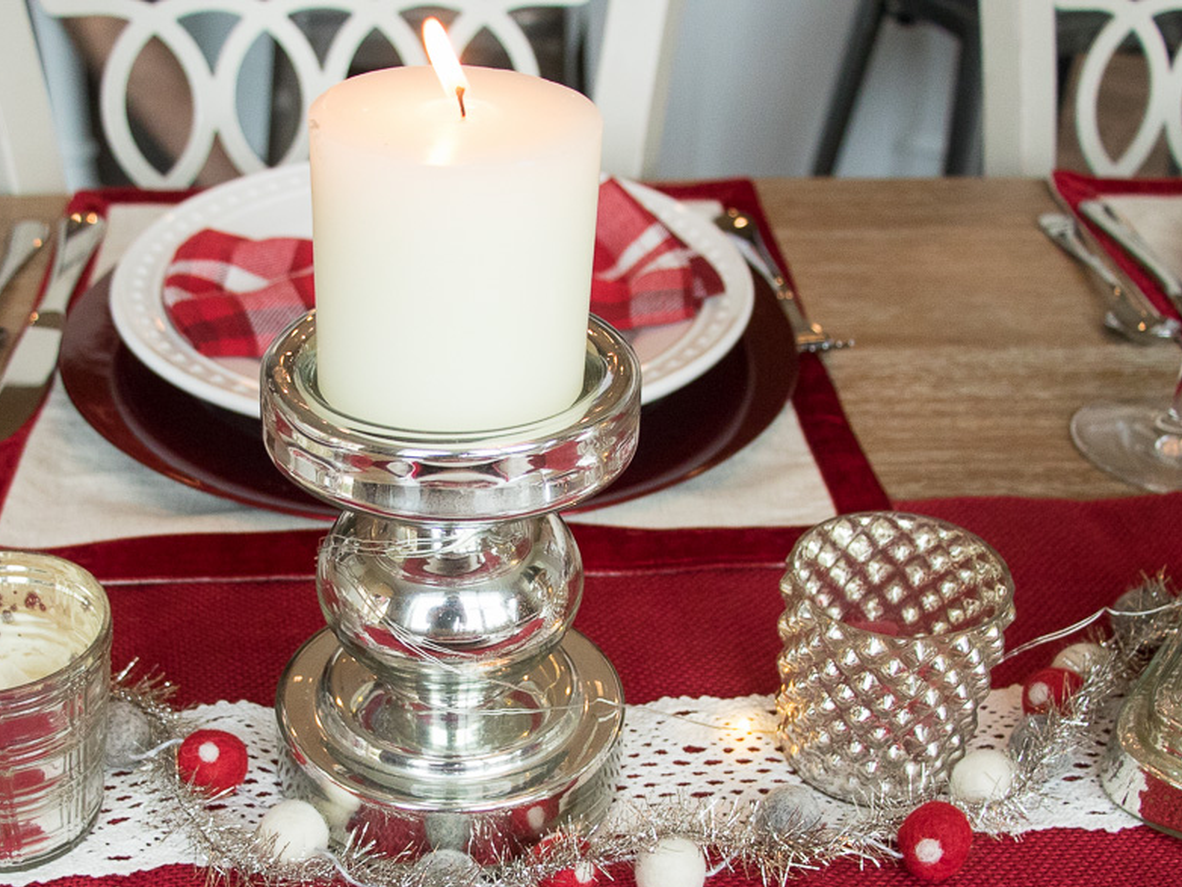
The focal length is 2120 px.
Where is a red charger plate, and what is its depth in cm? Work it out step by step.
Position in the image: (257, 481)
Edges: (80, 411), (783, 405)
Size in pixels = sqrt((783 - 80)**2 + (411 - 405)**2) = 703 px
Actual size ~ 30.9 cm
Distance = focal length * actual size / size in pixels = 2120 * 30.9 / 703 = 93.2 cm
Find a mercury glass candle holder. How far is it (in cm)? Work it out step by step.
Position in the image: (452, 612)
Edges: (448, 435), (458, 849)
Size in pixels = sqrt((458 - 448)**2 + (849 - 435)**2) = 414 px
Actual size ~ 14.1 cm
Distance = focal length * actual size / size in pixels = 2120 * 14.1 / 414 = 72.2 cm
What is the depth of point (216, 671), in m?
0.831
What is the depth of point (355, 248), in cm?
64.7
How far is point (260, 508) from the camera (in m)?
0.902
